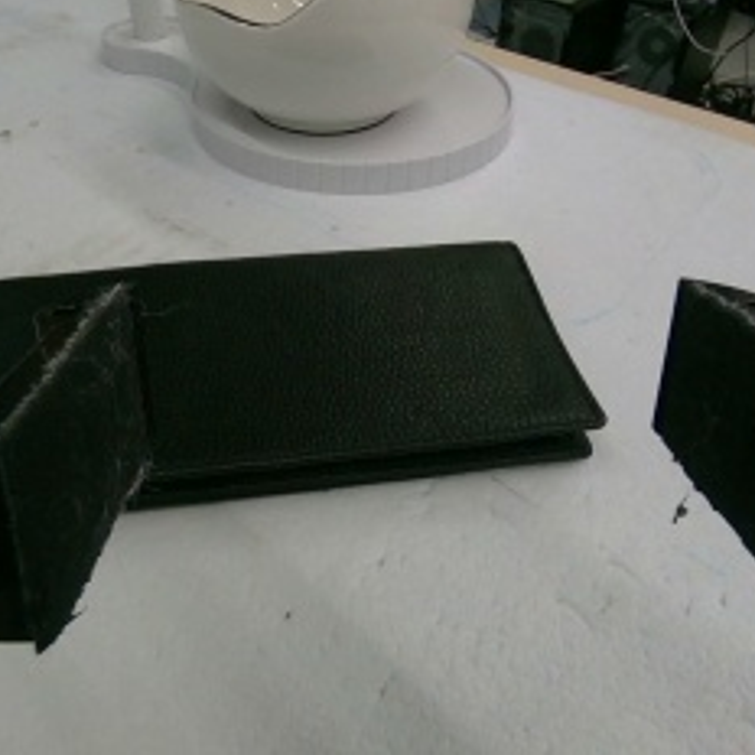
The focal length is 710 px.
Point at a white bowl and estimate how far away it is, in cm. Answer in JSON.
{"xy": [327, 47], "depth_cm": 27.7}
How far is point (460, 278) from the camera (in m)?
0.243
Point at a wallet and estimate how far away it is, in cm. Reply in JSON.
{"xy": [346, 369], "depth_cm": 21.1}
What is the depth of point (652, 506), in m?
0.199
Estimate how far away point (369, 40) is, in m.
0.278
